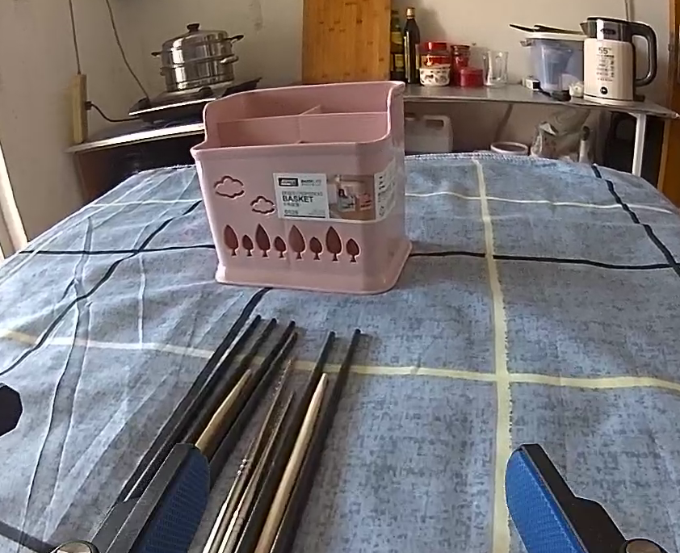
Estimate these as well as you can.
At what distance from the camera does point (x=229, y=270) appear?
It's 39.0 cm away.

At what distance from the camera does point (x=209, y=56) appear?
It's 142.3 cm away.

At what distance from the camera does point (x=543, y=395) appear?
It's 23.6 cm away.

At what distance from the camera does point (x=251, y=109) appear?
It's 41.2 cm away.

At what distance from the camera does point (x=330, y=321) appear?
It's 32.3 cm away.

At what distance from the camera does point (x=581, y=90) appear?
It's 119.3 cm away.

